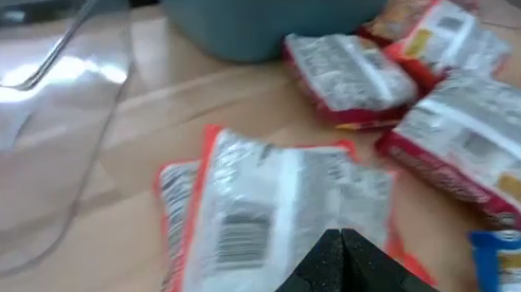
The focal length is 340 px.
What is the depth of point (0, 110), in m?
0.252
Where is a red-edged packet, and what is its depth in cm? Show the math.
Position in the image: (360, 89)
Edge pixels: (299, 82), (412, 82)
Span in the image = 412 - 299 = 113 px
Real span ≈ 10.2 cm
Distance = focal length × real span / span in the image = 340 × 10.2 / 113 = 30.7 cm
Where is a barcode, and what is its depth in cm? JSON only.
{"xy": [449, 23], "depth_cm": 34.3}
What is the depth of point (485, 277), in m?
0.225
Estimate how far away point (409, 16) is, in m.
0.400
